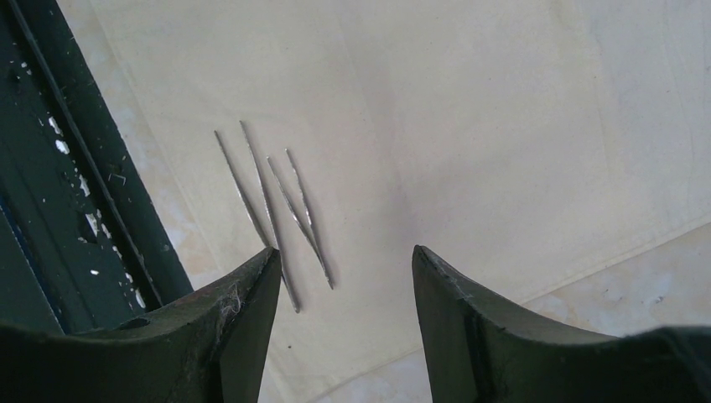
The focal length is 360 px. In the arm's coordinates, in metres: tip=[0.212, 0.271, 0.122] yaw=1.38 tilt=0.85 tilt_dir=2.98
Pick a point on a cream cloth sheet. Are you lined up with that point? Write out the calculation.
Cream cloth sheet: at (492, 126)
Spot straight below the gripper: (353, 229)
Error right in the image ≈ 0.095 m
Error up in the image ≈ 0.071 m
Image right, in the arm's axes = (cos(yaw), sin(yaw)) = (cos(1.38), sin(1.38)) = (0.190, 0.982)
Image up, in the arm's axes = (-sin(yaw), cos(yaw)) = (-0.982, 0.190)
Move = error right × image right + error up × image up = 0.095 × (0.190, 0.982) + 0.071 × (-0.982, 0.190) = (-0.052, 0.107) m
Target = tip + move = (0.212, 0.271) + (-0.052, 0.107) = (0.160, 0.378) m
Distance to move = √((-0.052)² + 0.107²) = 0.119 m
Lined up (within 0.02 m)? 0.119 ≥ 0.02, so no
